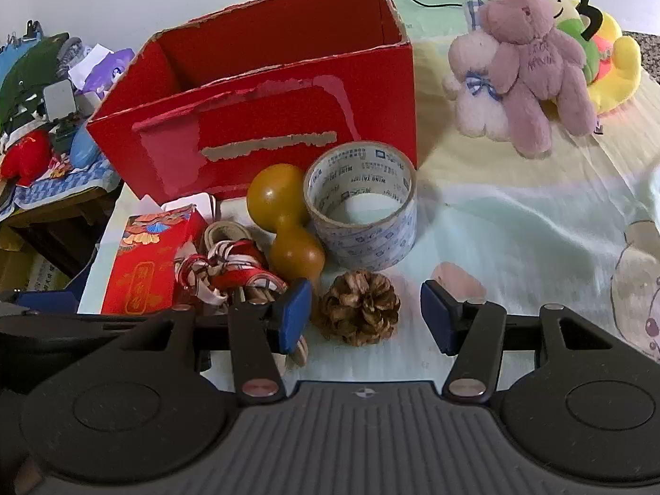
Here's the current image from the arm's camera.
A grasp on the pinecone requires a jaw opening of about five centimetres.
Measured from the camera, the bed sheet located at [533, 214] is twenty-eight centimetres away.
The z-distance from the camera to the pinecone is twenty-one centimetres.
